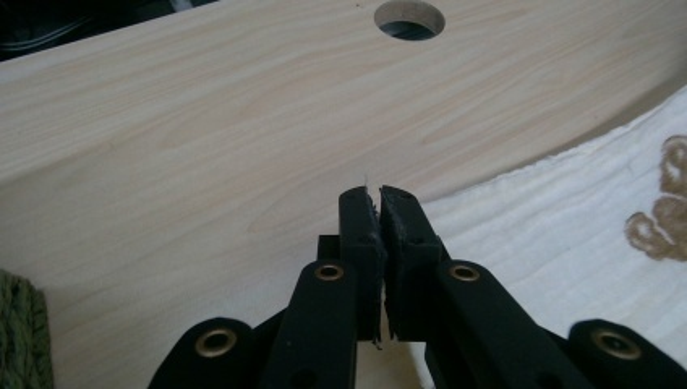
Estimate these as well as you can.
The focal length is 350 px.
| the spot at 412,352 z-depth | 5.4 inches |
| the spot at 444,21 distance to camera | 9.7 inches |
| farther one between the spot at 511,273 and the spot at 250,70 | the spot at 250,70 |
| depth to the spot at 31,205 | 6.6 inches |
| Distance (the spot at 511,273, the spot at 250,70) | 7.2 inches |
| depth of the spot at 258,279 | 6.0 inches |
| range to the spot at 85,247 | 6.2 inches |
